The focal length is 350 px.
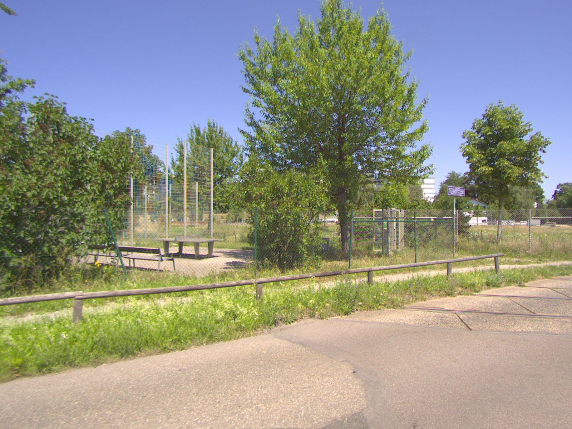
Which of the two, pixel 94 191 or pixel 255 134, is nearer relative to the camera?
pixel 94 191

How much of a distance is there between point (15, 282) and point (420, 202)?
60.7 ft

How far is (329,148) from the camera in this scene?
14364 mm

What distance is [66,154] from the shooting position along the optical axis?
758 cm

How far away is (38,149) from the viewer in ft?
23.6

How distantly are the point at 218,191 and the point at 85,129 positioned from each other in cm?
1879

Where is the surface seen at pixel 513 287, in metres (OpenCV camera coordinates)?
(5.04, 1.56, 7.82)

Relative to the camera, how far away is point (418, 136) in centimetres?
1329

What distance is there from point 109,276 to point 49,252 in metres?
1.34

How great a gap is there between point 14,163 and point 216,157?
66.7 ft

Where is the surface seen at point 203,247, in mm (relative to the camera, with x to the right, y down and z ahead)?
(-4124, 1623, 17690)

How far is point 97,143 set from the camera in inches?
339

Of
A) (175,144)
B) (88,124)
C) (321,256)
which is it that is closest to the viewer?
(88,124)

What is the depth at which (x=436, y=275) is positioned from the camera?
7.98 meters

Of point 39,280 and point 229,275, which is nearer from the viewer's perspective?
point 39,280

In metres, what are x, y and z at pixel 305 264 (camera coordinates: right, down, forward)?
(0.57, 1.43, 10.44)

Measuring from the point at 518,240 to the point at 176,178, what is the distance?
22.3m

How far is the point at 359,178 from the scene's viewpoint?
49.1 ft

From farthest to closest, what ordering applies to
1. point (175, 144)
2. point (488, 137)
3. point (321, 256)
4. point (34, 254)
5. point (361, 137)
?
point (175, 144), point (488, 137), point (321, 256), point (361, 137), point (34, 254)

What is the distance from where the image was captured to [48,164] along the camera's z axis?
7.57 meters

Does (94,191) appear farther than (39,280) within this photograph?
Yes

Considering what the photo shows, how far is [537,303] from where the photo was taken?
639 centimetres

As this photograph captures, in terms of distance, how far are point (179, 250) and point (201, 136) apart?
42.8 feet
